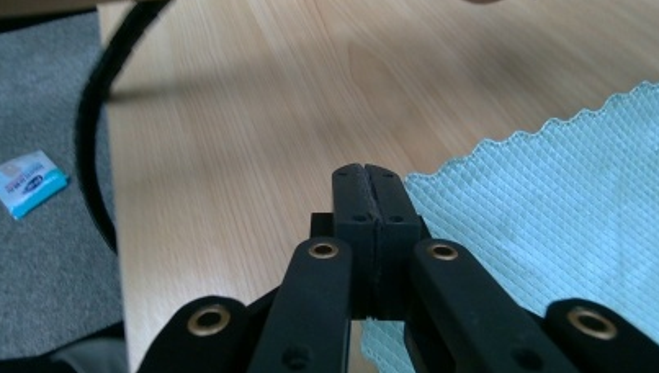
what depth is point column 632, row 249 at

approximately 138 mm

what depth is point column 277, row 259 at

approximately 142 mm

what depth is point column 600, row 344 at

approximately 51 mm

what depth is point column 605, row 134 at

approximately 169 mm

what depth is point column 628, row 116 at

approximately 173 mm

